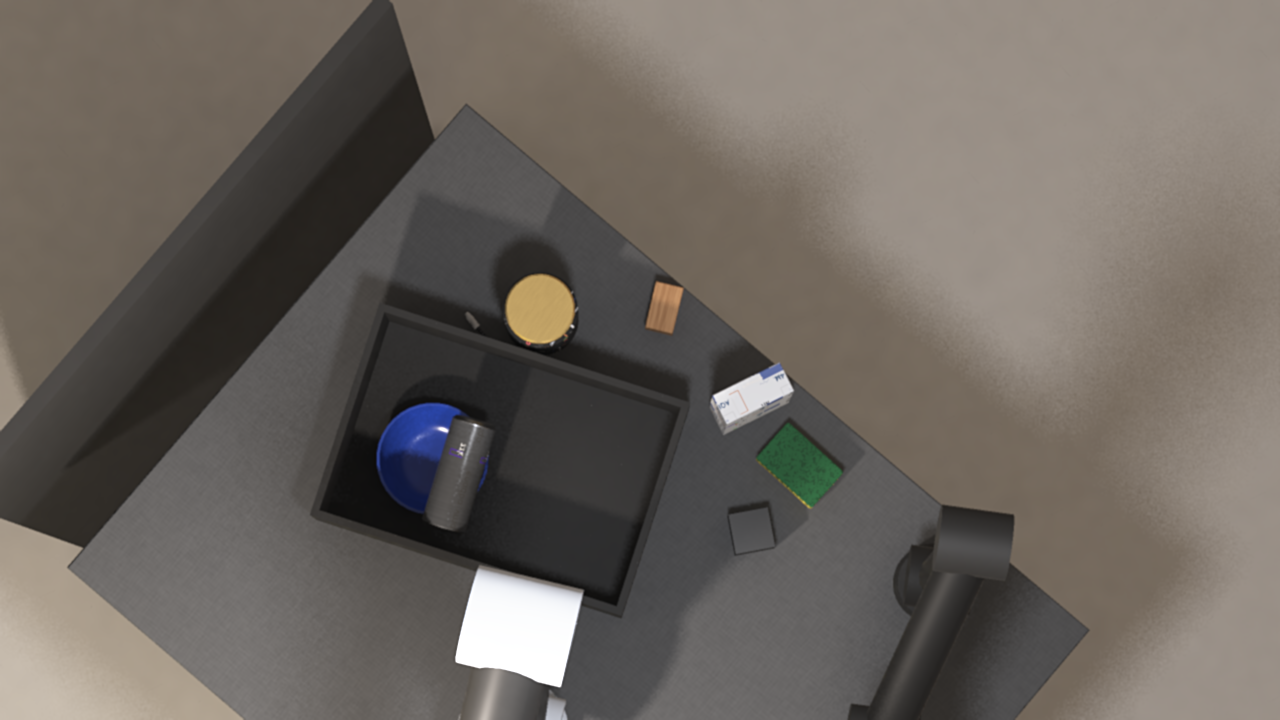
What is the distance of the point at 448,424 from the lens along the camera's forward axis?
5272 mm

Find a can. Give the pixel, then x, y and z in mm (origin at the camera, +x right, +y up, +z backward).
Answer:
(458, 474), at (-211, -133, -5181)

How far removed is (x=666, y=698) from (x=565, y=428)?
34.1 centimetres

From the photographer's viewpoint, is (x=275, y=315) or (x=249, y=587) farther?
(x=275, y=315)

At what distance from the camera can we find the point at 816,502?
206.72 inches

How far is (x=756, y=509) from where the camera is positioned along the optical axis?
205.97 inches

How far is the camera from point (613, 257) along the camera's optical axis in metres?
5.30

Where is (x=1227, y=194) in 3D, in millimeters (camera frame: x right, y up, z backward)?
(822, 231, -6222)

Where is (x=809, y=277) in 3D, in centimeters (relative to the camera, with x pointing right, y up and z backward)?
(23.7, 11.5, -621.0)

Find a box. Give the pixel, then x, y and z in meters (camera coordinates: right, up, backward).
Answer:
(751, 398), at (0.128, -0.044, -5.109)

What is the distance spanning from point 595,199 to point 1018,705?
1.25 m

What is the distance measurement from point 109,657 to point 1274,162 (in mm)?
1764

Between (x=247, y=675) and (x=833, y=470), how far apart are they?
73.4 cm

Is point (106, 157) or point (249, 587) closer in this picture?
point (249, 587)

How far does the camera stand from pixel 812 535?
17.313 feet

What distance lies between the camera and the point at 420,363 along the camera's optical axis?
5290 millimetres

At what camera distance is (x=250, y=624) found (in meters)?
5.26

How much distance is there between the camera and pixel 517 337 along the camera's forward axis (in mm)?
5178
